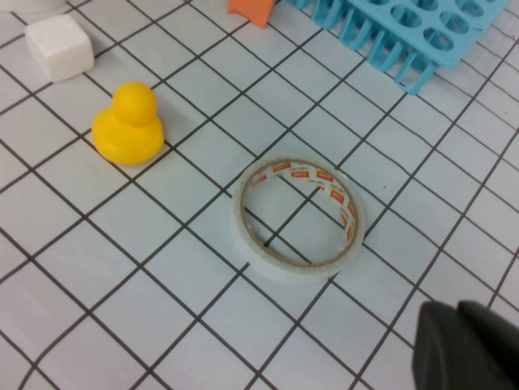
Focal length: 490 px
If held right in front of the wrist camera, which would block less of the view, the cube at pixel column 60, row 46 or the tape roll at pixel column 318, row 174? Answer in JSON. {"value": "the cube"}
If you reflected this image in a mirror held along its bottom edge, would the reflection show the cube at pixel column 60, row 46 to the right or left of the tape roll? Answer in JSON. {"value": "left"}
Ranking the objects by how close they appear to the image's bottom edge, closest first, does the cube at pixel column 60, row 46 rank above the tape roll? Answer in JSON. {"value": "no"}
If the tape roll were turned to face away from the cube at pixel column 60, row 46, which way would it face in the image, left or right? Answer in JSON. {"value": "right"}
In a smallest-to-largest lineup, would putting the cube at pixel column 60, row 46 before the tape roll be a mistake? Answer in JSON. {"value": "no"}
